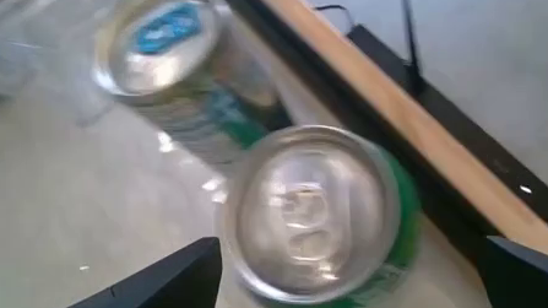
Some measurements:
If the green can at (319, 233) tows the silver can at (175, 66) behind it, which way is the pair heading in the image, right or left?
right
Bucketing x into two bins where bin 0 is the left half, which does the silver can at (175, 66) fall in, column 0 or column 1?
column 0
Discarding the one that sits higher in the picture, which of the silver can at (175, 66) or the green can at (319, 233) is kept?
the green can
